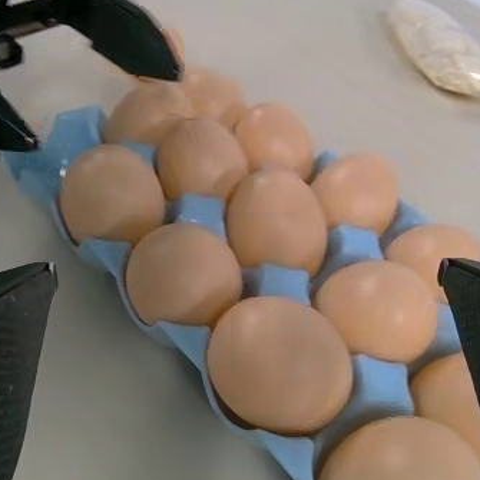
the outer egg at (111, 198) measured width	3.9 centimeters
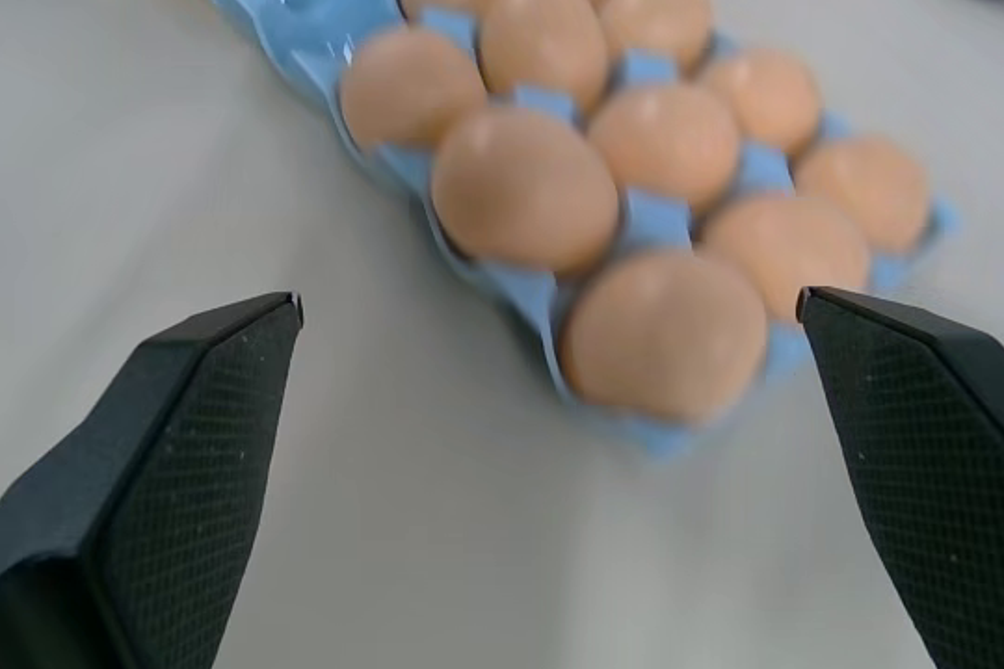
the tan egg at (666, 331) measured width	4.3 centimeters
